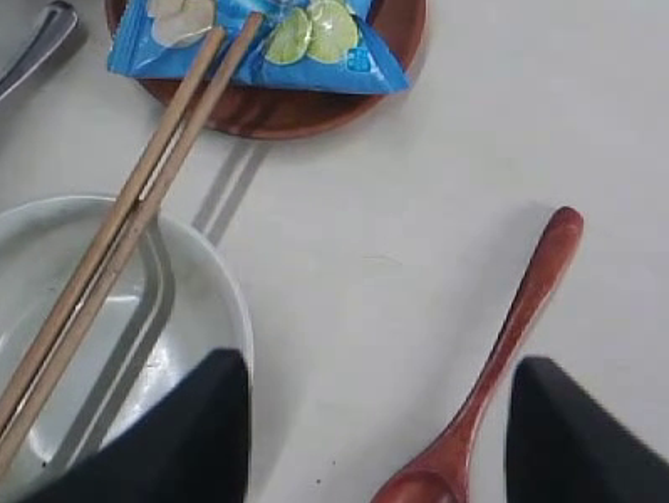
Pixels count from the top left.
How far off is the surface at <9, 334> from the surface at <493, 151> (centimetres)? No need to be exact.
The distance is about 22 cm.
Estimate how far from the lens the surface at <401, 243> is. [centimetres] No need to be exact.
Close to 37 cm.
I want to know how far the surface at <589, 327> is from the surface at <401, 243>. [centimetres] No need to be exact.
The distance is about 9 cm.
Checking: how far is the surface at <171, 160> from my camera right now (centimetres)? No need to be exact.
Roughly 31 cm.
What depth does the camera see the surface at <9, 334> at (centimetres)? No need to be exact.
Depth: 34 cm.
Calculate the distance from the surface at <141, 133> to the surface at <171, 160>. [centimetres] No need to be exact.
8 cm
